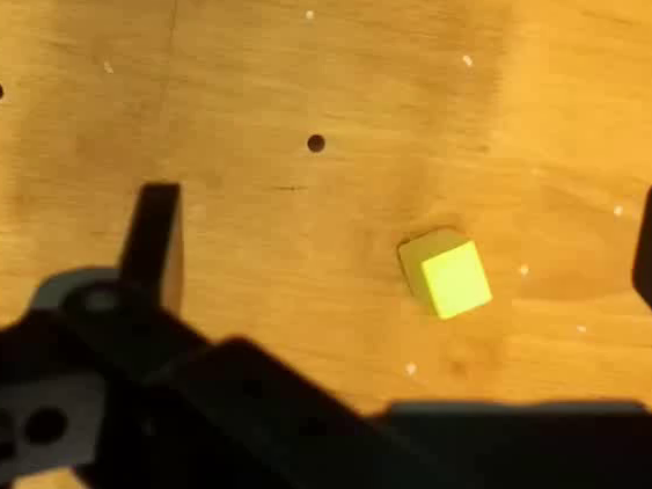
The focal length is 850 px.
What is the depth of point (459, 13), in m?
0.42
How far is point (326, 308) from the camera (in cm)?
44.9
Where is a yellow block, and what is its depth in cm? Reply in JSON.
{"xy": [448, 277], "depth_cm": 43.0}
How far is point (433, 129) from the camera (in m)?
0.43
